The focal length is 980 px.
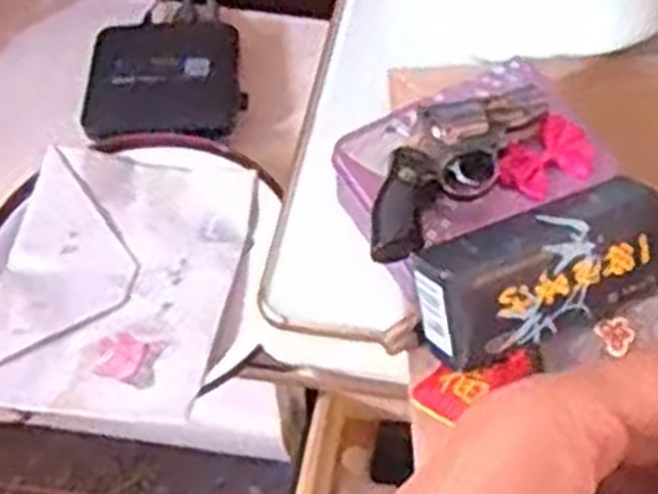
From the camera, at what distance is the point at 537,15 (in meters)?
0.58

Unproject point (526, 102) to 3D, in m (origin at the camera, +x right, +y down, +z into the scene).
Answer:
(0.100, -0.072, 0.485)

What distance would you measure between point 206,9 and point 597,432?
0.66 meters

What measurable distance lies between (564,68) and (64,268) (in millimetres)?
346

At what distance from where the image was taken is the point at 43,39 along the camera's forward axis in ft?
2.75

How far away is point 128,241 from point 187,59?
175 millimetres

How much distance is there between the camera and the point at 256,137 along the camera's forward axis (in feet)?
2.45

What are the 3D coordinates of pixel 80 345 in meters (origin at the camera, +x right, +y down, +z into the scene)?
(-0.147, 0.061, 0.631)

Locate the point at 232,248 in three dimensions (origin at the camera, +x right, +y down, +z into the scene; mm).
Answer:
(-60, 2, 679)

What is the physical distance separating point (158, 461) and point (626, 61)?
0.59 metres

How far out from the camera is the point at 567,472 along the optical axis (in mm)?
235

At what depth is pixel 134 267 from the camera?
668 millimetres

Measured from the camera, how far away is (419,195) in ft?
1.56

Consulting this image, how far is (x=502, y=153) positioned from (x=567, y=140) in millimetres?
38

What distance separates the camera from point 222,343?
626 millimetres

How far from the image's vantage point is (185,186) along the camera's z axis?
0.71m

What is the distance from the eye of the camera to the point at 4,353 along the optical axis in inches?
24.87

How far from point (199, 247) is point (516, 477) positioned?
18.39 inches
